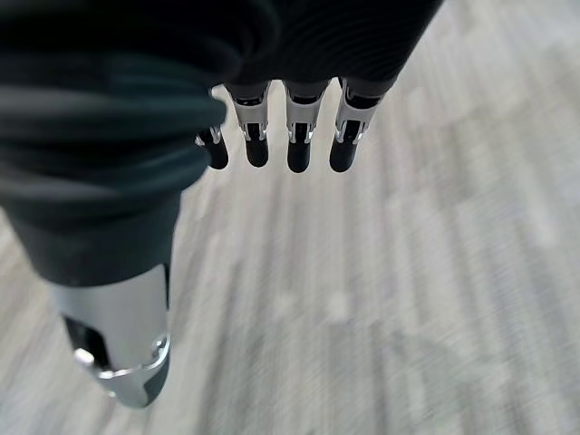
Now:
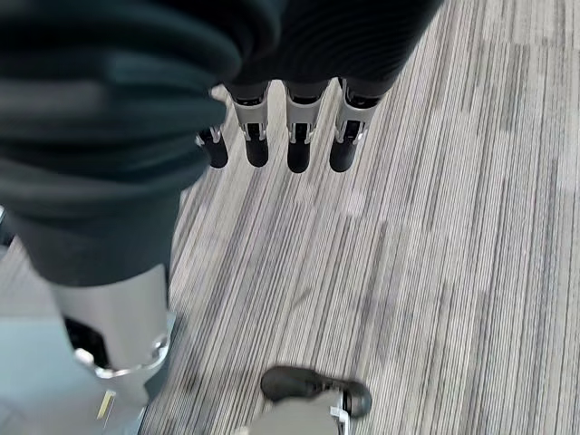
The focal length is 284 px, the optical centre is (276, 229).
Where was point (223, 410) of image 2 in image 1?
out of view
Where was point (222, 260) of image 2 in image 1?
[201, 415]
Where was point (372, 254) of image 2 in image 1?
[376, 370]
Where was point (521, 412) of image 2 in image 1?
out of view
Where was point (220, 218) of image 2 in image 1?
[194, 359]
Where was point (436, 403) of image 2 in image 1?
out of view
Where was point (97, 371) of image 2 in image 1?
on the gripper
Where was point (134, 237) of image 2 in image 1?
on the gripper
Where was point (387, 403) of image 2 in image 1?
out of view
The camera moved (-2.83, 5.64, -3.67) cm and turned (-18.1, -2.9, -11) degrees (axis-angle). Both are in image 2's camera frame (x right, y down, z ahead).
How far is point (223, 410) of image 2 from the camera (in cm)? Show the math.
Match in image 1: out of view, so can't triangulate
Estimated depth ~ 50.6 cm
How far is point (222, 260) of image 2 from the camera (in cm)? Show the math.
Match in image 1: (201, 415)
Lens distortion: small
With the camera's turn undone = (201, 415) rotated by (18.1, 2.9, 11) degrees = (203, 292)
Disparity in y = 292 - 260 = 32 px
Pixels from centre = 292 - 229 = 63 px
Depth = (focal length * move down - pixels from centre * move ahead) / disparity = (284 * 5.64 - 63 * (-3.67)) / 32 = (1601.76 - (-231.21)) / 32 = 1832.97 / 32 = 57.3 cm
